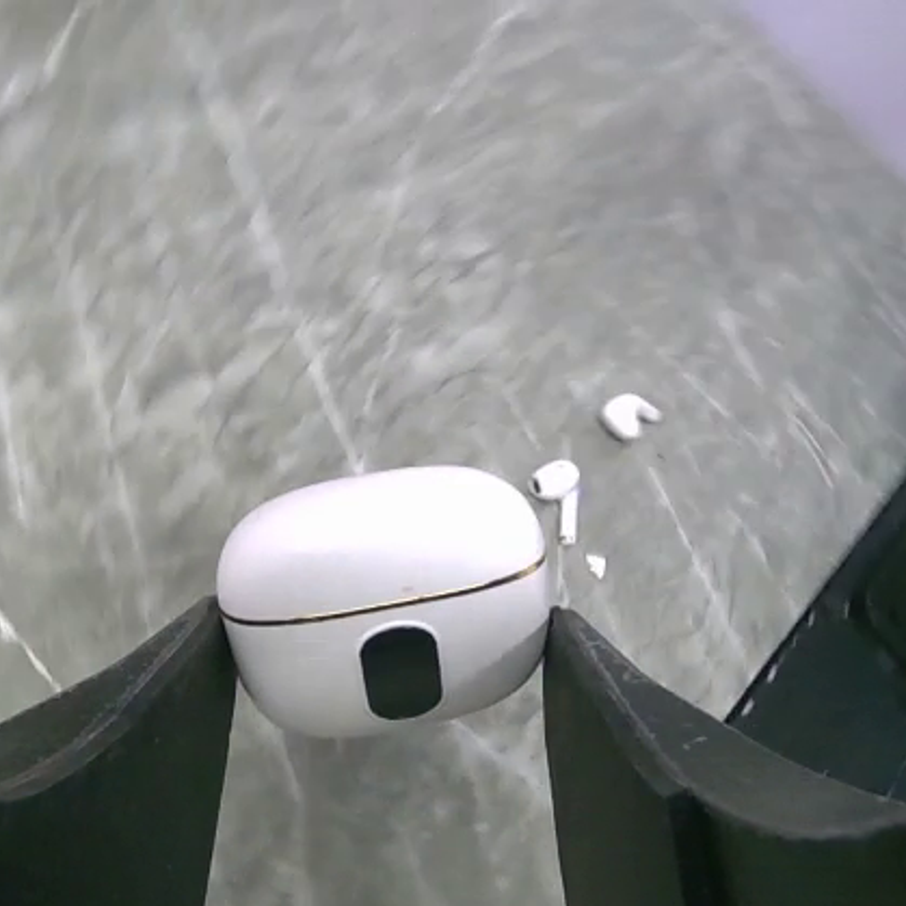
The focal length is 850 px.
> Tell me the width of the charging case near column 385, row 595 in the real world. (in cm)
5 cm
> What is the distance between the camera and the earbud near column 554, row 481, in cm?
31 cm
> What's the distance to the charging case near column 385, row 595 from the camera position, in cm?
13 cm
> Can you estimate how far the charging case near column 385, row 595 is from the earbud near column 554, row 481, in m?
0.20 m
